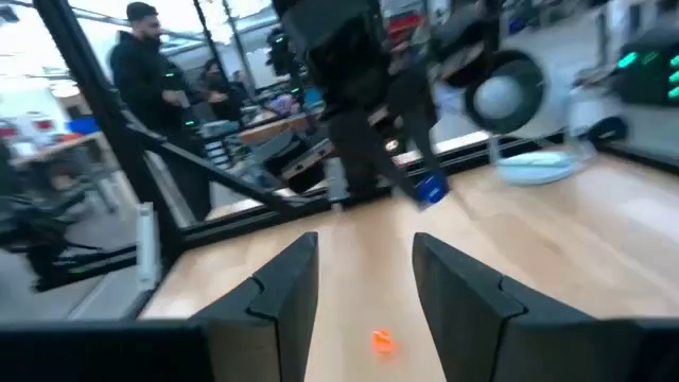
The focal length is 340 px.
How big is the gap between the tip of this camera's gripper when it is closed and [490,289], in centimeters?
4.4

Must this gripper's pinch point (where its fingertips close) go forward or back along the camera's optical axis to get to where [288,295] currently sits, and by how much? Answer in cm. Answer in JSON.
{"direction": "back", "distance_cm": 4.4}

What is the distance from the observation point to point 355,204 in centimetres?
60.2

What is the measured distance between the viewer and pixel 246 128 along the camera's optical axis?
191.9cm

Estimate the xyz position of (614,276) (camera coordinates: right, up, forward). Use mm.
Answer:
(245, -77, 303)

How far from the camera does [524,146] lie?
22.90 inches

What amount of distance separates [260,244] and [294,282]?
1.695 feet

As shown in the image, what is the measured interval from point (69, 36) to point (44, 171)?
13.454 feet

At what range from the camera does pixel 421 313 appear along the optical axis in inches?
13.01

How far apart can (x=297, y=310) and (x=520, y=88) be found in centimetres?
47.8

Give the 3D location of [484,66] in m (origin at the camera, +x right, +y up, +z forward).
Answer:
(0.113, 0.096, 0.267)

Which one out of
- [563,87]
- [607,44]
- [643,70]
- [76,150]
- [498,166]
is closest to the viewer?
[563,87]

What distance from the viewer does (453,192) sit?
21.33 inches

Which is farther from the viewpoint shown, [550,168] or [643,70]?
[643,70]

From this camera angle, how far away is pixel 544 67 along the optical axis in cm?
41.7

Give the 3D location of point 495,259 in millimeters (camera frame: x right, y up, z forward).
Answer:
(170, -75, 372)

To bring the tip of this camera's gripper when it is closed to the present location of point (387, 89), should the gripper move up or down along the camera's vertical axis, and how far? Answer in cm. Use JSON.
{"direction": "up", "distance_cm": 8.6}

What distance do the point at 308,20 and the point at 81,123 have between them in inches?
184.92

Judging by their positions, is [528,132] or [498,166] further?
[498,166]

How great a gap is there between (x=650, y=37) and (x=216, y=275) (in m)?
3.462

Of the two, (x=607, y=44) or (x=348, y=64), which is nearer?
(x=348, y=64)

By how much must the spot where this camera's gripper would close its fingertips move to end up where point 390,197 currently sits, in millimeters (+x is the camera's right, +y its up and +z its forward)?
(79, 5, 480)

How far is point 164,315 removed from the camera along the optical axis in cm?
45.5

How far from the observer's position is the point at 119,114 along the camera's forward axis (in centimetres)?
54.2

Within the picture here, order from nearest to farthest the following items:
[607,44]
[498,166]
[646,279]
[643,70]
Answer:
1. [646,279]
2. [498,166]
3. [643,70]
4. [607,44]

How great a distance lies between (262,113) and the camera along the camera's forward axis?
82.29 inches
